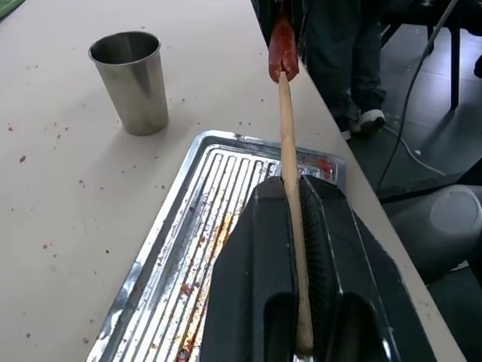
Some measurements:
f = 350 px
Is the breadth of the silver cup smaller than 3 in?
A: No B: Yes

B

Is the wooden skewer farther from the camera than the silver cup, or is it the other way around?
A: the wooden skewer B: the silver cup

B

Tell me how long the silver cup is, end to end.
A: 2.1 in B: 1.2 in C: 3.7 in

C

Say the depth of the tray.
A: 14.1 in B: 4.4 in C: 25.0 in D: 7.9 in

D

